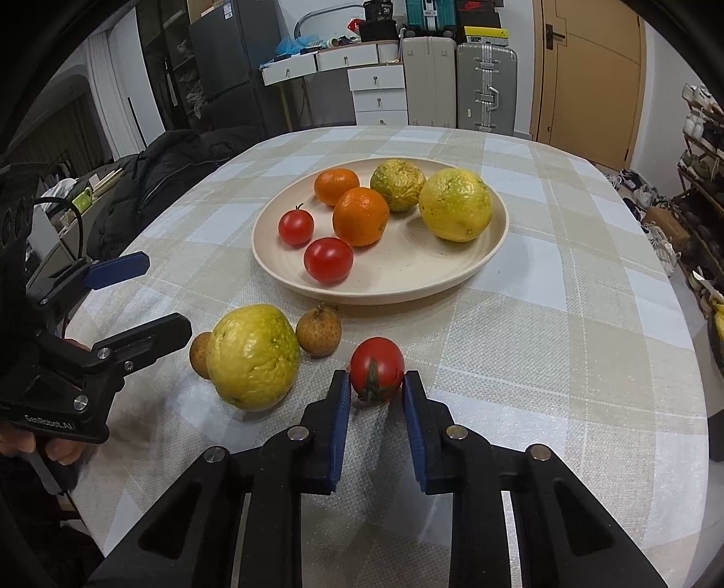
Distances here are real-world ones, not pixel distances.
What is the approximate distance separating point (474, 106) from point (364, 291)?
1729 mm

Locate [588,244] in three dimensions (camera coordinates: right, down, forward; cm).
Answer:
(19.6, -6.2, 19.3)

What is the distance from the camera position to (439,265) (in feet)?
0.609

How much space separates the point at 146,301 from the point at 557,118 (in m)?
2.464

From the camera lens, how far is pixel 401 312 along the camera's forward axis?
6.62 inches

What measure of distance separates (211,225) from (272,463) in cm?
30.5

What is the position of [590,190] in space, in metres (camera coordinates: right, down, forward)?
(0.290, -0.164, 0.262)

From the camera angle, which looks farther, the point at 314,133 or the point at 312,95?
the point at 312,95

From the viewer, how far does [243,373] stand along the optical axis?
0.109 meters

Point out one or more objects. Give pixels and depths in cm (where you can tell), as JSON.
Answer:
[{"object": "red tomato", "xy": [377, 369], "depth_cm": 11.8}, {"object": "cream plate", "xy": [453, 276]}, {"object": "dark jacket", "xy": [159, 181], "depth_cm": 51.7}, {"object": "big yellow fruit", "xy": [254, 358], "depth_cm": 11.1}]

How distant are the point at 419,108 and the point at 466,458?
73.81 inches

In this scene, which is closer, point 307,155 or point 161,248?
point 161,248

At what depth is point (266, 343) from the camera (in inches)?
4.56

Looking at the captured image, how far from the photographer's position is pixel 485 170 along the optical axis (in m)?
0.291

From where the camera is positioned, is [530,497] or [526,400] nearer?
[530,497]

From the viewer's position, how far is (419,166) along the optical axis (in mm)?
256

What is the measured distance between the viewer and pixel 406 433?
0.122 m

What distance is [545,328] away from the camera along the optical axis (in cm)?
14.8
